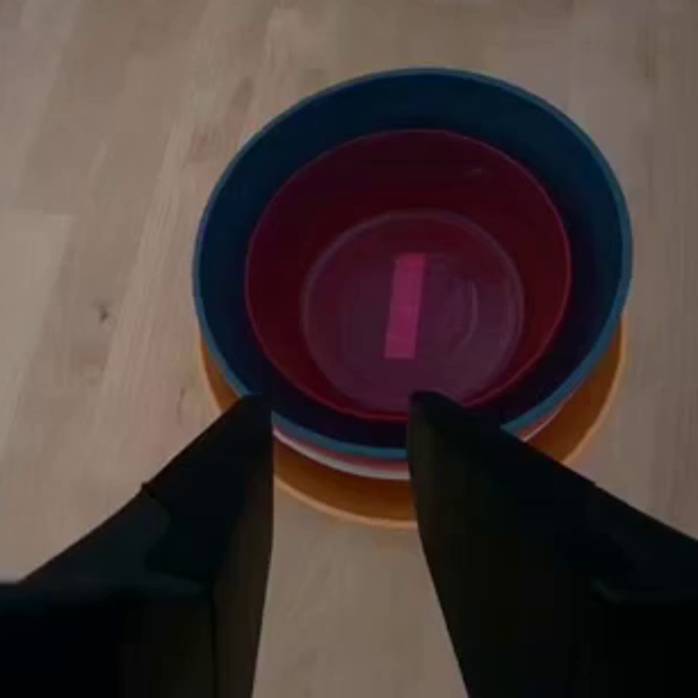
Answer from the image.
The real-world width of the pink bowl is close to 122 millimetres.
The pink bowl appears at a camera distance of 320 millimetres.
